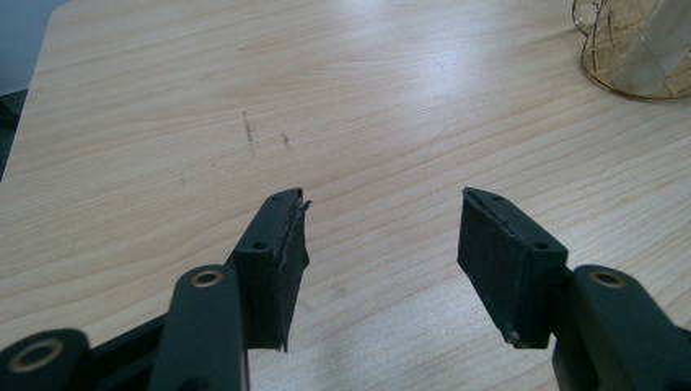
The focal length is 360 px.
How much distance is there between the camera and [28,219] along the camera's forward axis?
0.645 ft

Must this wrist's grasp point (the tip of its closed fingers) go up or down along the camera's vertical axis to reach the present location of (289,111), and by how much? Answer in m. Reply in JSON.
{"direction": "up", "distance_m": 0.063}

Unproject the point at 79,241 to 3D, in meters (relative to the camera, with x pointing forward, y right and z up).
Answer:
(0.184, -0.140, -0.024)

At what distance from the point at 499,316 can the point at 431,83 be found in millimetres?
189

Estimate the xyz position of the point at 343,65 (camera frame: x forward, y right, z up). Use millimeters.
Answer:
(258, -2, 95)

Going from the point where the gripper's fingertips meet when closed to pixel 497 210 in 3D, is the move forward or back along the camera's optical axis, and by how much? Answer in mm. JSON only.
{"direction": "back", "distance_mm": 28}

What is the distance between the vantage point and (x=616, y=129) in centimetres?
20.1

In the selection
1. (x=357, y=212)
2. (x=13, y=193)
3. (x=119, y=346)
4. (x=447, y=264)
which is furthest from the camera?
(x=13, y=193)

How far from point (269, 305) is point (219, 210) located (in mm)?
125

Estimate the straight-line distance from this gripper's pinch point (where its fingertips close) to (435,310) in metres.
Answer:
0.06

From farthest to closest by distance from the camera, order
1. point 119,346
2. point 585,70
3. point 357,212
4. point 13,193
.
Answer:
1. point 585,70
2. point 13,193
3. point 357,212
4. point 119,346

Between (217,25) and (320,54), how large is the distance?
0.362ft

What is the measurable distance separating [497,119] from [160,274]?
0.669 feet

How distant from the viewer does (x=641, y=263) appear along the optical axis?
153 millimetres

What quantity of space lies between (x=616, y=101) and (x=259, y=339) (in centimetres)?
24.6

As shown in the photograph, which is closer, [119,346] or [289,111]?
[119,346]

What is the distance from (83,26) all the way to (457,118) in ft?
1.15

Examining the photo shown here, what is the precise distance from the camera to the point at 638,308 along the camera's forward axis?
0.06 meters

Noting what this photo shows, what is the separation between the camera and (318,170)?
20.0cm

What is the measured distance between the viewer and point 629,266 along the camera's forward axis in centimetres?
15.2

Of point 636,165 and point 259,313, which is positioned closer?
point 259,313

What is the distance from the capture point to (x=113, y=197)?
201 millimetres

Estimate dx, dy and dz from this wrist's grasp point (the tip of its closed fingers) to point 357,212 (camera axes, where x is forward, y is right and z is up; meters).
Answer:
(0.067, -0.004, -0.001)

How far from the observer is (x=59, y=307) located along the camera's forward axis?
0.16 meters

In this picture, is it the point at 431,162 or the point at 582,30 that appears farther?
the point at 582,30

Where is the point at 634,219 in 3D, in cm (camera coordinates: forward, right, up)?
(16.6, 13.7, -1.1)

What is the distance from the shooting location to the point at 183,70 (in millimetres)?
271
